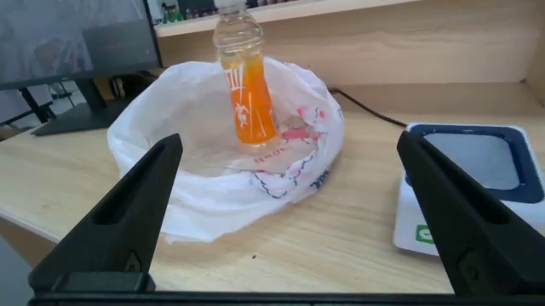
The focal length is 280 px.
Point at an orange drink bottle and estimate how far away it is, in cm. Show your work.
Pixel: (247, 93)
Endpoints: (224, 75), (263, 69)
Apparent size = √((263 − 224)² + (75 − 69)²) = 39 px
True size ≈ 5.3 cm
Depth = focal length × true size / apparent size = 280 × 5.3 / 39 = 38.1 cm
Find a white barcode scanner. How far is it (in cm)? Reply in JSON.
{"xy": [485, 160], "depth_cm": 23.2}
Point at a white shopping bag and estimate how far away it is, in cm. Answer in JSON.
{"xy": [196, 200], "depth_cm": 30.2}
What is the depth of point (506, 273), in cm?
6.5
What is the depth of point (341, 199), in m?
0.309
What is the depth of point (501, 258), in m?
0.066
